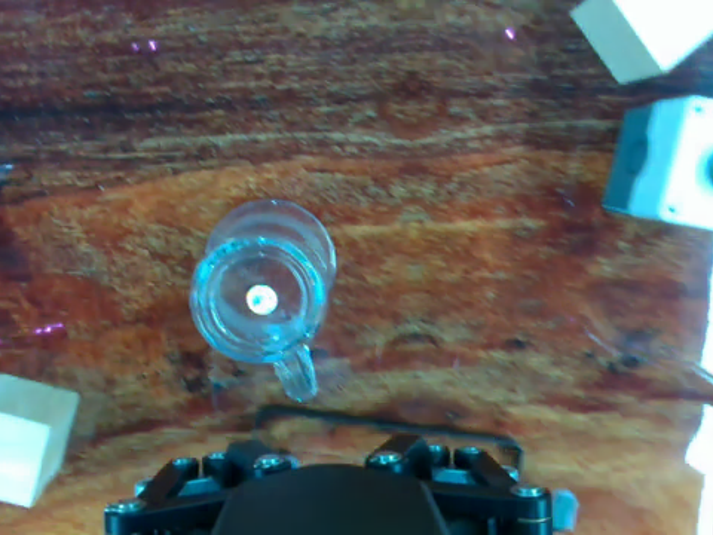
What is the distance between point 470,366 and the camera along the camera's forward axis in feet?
1.636

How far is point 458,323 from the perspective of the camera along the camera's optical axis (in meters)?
0.492

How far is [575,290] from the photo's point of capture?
1.625ft

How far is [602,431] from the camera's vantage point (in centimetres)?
51.6

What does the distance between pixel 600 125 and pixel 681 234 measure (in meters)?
0.100

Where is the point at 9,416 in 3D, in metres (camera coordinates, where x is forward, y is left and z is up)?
(0.414, 0.218, -0.094)

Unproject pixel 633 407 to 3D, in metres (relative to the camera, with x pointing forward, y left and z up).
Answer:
(0.515, -0.209, -0.106)

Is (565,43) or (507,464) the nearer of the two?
(565,43)

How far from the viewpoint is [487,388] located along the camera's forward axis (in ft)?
1.649

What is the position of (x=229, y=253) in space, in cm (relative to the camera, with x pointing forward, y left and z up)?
(34.6, 6.6, 0.7)

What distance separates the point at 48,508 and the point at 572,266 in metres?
0.425

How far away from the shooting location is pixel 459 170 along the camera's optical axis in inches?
18.67

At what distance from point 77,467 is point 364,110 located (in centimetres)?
33.1

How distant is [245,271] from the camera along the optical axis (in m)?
0.349

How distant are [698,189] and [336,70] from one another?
238 millimetres

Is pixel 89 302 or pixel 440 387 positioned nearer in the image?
pixel 89 302

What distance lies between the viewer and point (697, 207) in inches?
15.99

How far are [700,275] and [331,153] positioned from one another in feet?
0.930

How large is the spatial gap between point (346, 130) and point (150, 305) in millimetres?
185

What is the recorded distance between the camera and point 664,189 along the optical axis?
40.5cm
